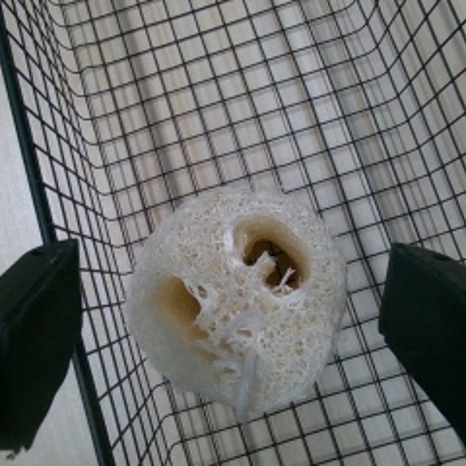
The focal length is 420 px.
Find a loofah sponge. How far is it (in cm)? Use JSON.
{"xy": [233, 307], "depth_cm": 11.3}
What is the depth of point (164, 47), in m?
0.213
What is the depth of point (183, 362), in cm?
11.4
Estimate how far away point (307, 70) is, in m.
0.205
